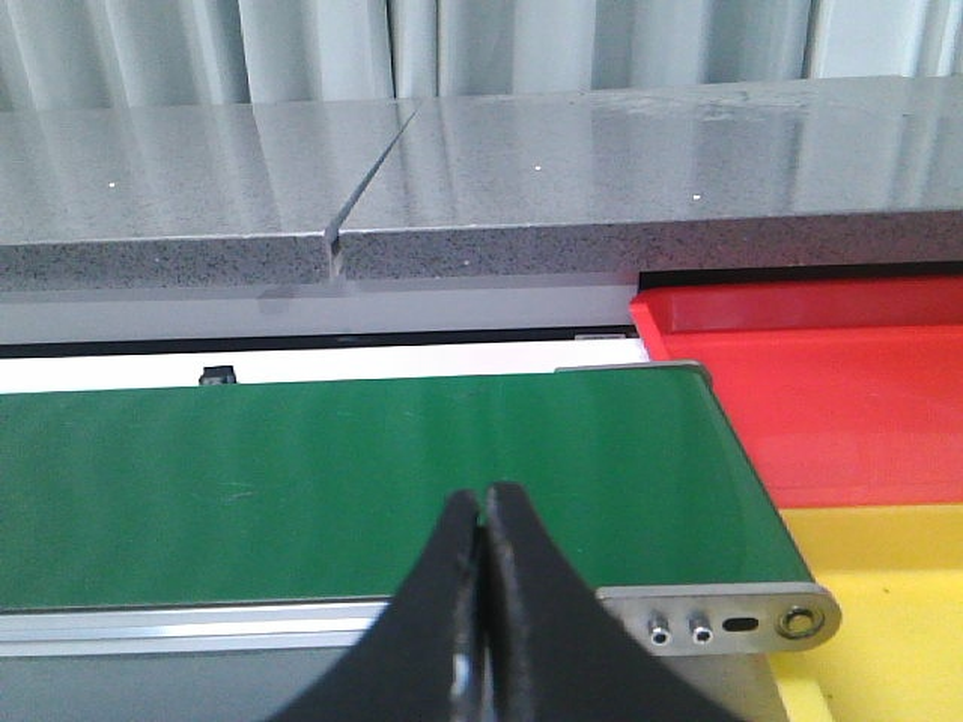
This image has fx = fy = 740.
| claw tip to the red tray at (837, 375) distance | 45 cm |
| fingertips → the yellow tray at (888, 560) | 29 cm |
